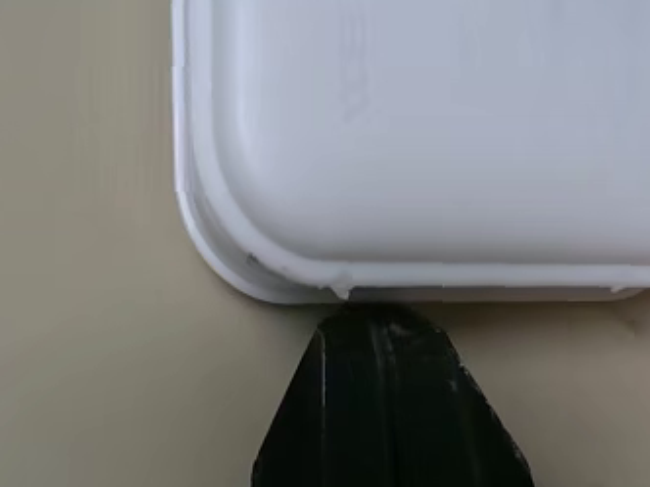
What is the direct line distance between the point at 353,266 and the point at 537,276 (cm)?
About 2.8 centimeters.

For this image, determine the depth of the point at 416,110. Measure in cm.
About 10.5 centimeters.

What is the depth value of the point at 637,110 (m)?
About 0.112 meters.

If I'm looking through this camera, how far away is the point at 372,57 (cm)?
About 10.5 centimeters.

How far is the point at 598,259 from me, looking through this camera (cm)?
About 10.9 centimeters.

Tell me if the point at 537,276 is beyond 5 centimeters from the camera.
Yes.

